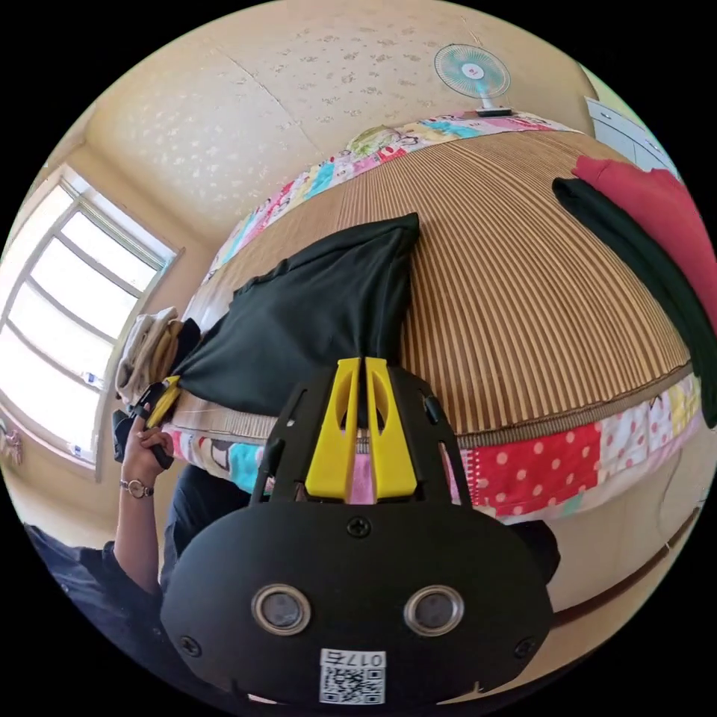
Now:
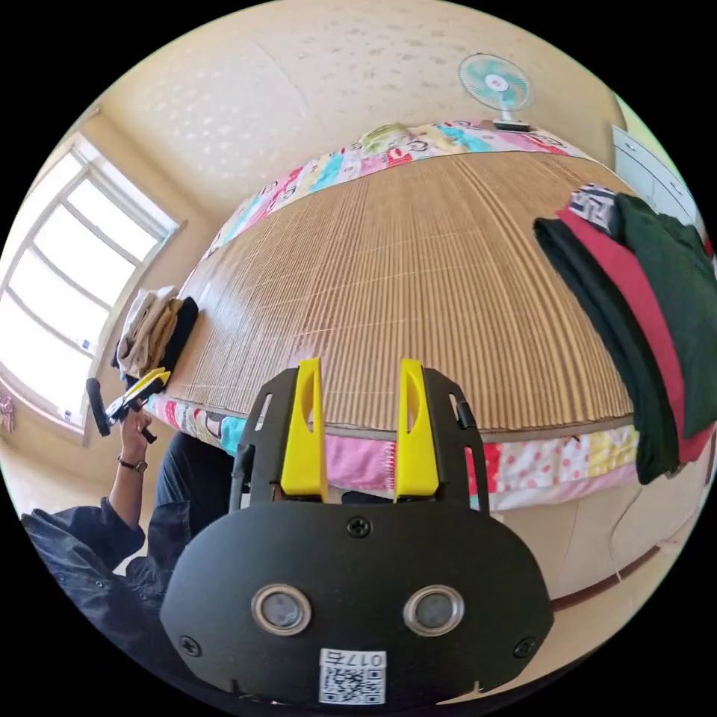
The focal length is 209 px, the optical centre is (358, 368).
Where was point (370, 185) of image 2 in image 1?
[367, 183]
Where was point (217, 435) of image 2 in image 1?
[225, 466]
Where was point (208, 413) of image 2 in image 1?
[213, 441]
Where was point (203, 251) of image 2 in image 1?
[202, 276]
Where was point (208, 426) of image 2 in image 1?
[214, 456]
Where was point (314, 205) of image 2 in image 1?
[311, 209]
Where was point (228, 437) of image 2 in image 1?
[237, 468]
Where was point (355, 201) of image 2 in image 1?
[353, 199]
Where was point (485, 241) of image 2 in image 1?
[509, 212]
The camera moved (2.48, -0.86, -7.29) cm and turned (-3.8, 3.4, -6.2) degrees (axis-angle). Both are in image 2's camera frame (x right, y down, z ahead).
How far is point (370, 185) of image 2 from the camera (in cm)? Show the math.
Match in image 1: (367, 183)
Lens distortion: too large to triangulate
Estimated depth ≈ 55.5 cm
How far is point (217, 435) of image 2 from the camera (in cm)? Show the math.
Match in image 1: (225, 466)
Lens distortion: too large to triangulate
Estimated depth ≈ 39.5 cm
